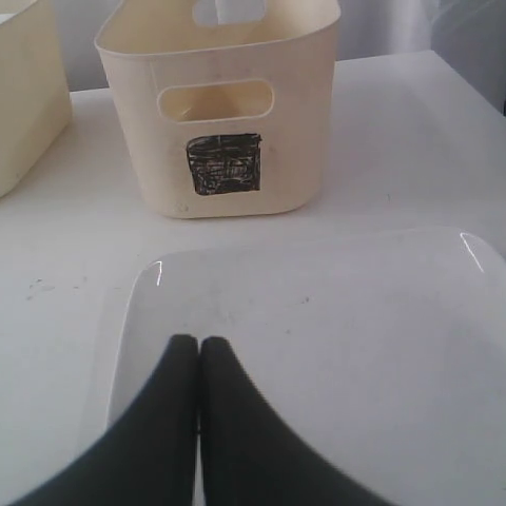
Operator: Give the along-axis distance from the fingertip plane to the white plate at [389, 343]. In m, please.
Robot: 0.172 m
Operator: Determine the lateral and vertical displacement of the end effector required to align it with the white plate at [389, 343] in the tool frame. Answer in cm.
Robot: 12.0 cm right / 10.4 cm down
